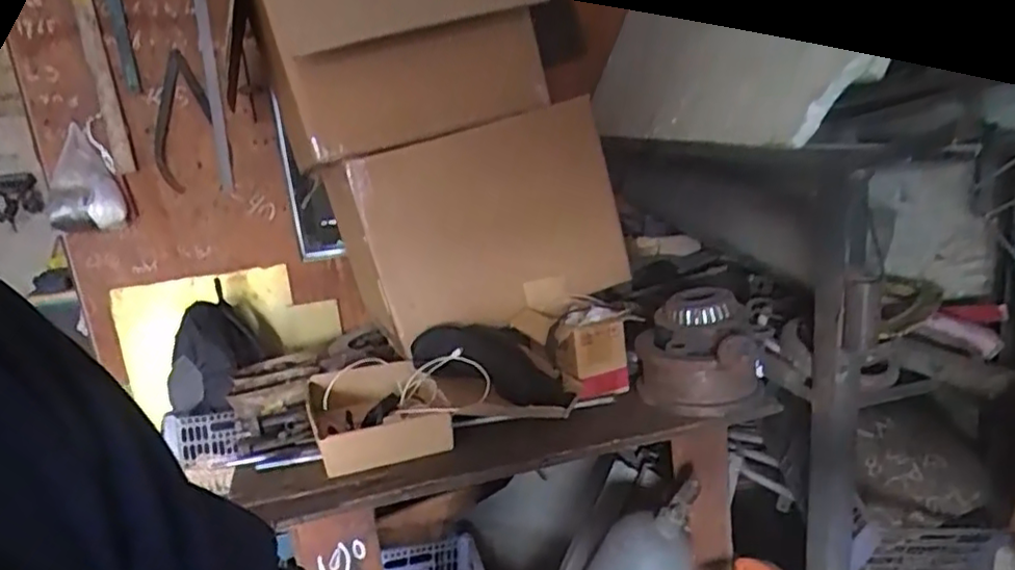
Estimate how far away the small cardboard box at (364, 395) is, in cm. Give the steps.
Edge pixels: (317, 447), (451, 415)
Real size across the line of sight: about 24.6 cm
Size in pixels = sqrt((451 - 317)^2 + (447 - 415)^2) = 138 px
Focal length: about 670 px
Distance = focal length * real size / size in pixels = 670 * 24.6 / 138 = 119.4 cm
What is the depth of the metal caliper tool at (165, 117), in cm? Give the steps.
Edge pixels: (189, 64), (168, 185)
Real size across the line of sight: about 31.4 cm
Size in pixels = sqrt((189 - 168)^2 + (185 - 64)^2) = 123 px
Distance = focal length * real size / size in pixels = 670 * 31.4 / 123 = 171.0 cm
